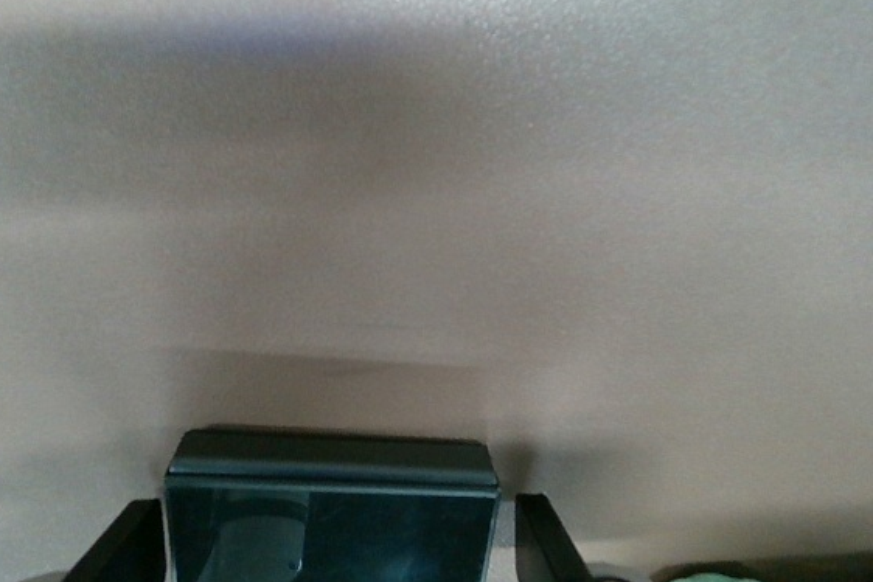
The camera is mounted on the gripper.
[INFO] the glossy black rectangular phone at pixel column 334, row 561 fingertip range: 3.2 cm
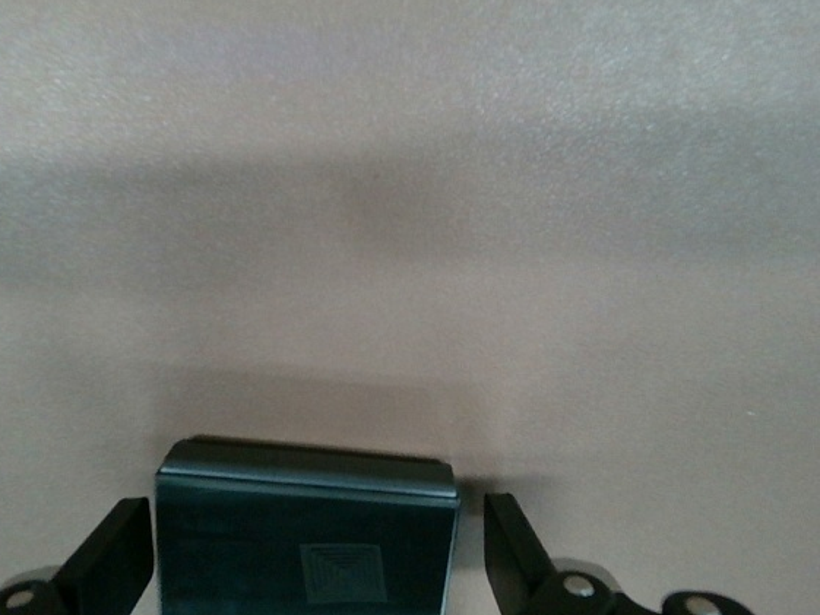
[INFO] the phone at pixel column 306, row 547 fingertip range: 3.2 cm
